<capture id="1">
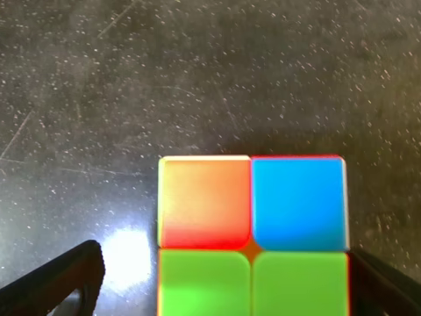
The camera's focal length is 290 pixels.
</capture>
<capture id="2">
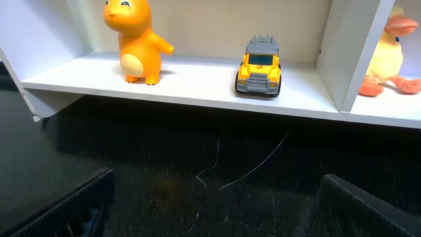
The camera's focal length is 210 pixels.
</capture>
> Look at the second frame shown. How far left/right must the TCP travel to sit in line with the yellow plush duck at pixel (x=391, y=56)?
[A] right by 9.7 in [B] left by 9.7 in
[A]
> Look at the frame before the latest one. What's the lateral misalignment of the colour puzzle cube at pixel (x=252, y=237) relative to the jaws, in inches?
Right by 0.3 in.
